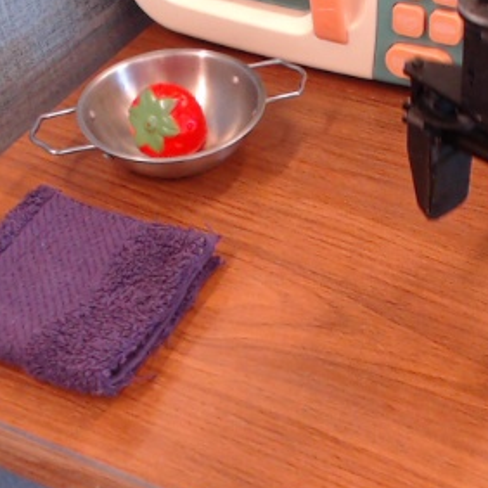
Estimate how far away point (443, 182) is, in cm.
46.9
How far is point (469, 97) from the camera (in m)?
0.42
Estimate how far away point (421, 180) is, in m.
0.46
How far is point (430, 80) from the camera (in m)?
0.44
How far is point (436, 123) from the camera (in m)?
0.45
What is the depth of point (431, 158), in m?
0.45
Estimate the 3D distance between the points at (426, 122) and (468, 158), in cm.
3.6
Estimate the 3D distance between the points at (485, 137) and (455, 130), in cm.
1.4
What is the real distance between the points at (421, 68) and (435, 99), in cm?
1.4
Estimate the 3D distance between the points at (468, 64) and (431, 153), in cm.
5.0
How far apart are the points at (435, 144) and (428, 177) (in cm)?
1.5
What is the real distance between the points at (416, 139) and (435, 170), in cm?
1.7
